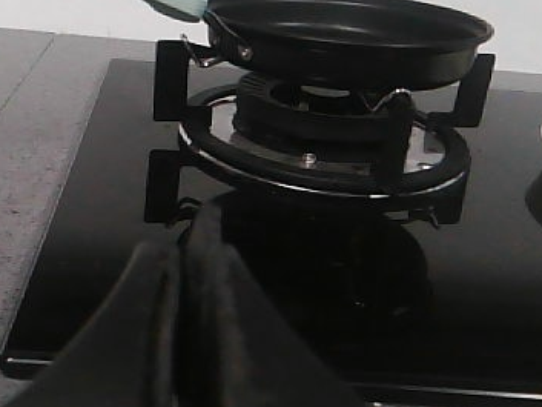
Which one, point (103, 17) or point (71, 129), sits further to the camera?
point (103, 17)

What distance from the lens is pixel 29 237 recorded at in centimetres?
33.5

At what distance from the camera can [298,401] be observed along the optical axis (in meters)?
0.078

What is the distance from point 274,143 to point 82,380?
1.166ft

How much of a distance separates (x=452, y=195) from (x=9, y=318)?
0.255 metres

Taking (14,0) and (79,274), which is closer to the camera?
(79,274)

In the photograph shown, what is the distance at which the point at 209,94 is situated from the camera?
491 millimetres

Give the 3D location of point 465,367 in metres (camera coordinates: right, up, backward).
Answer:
(0.068, -0.058, -0.286)

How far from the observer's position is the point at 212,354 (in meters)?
0.094

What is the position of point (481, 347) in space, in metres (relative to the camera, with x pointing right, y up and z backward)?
(0.077, -0.053, -0.299)

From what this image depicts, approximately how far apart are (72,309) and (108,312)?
0.196 metres

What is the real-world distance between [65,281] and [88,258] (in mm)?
20

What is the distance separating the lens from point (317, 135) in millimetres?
422

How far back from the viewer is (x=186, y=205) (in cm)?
37.7

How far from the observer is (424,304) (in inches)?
12.65

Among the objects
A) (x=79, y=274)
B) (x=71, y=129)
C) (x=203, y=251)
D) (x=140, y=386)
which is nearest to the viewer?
(x=140, y=386)

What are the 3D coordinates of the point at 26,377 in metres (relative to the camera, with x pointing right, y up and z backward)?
(-0.084, -0.059, -0.260)

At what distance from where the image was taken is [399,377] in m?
0.276

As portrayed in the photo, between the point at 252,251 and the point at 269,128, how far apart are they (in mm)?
111

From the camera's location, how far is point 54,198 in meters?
0.373

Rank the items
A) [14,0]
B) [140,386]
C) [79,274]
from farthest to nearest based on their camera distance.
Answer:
[14,0] → [79,274] → [140,386]

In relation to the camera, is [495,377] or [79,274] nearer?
[495,377]

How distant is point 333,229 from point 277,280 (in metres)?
0.061
